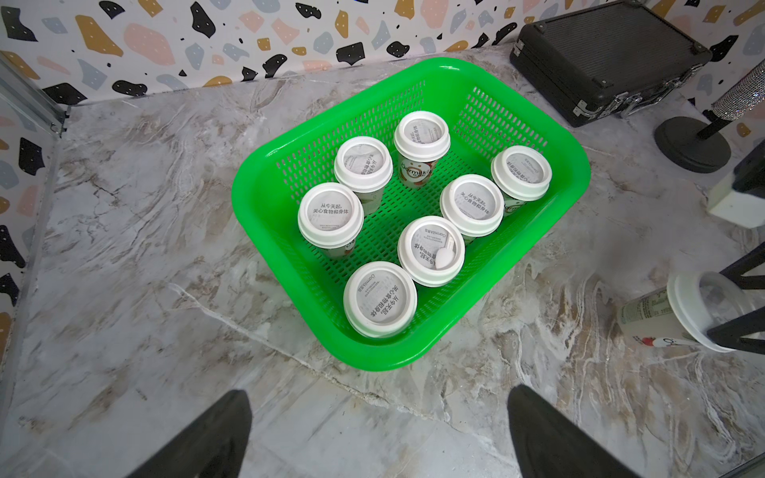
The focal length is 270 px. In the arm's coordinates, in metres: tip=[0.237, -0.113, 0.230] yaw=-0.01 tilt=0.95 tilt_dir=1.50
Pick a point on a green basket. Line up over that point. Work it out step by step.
Green basket: pixel (435, 66)
Where the gripper would land: (363, 397)
Offset right in the image ≈ 0.093 m
Offset up in the image ≈ 0.392 m
Image right, in the arm's axes = (cos(yaw), sin(yaw)) = (cos(-0.01), sin(-0.01)) = (1.000, -0.010)
Image up, in the arm's axes = (-sin(yaw), cos(yaw)) = (0.010, 1.000)
Move = offset right × image right + offset up × image up = 0.093 × (1.000, -0.010) + 0.392 × (0.010, 1.000) = (0.097, 0.391) m
Target = tip + move = (0.237, -0.113) + (0.097, 0.391) = (0.334, 0.278) m
Distance to move = √(0.097² + 0.391²) = 0.403 m
Lined up already (within 0.02 m)? 0.403 ≥ 0.02, so no
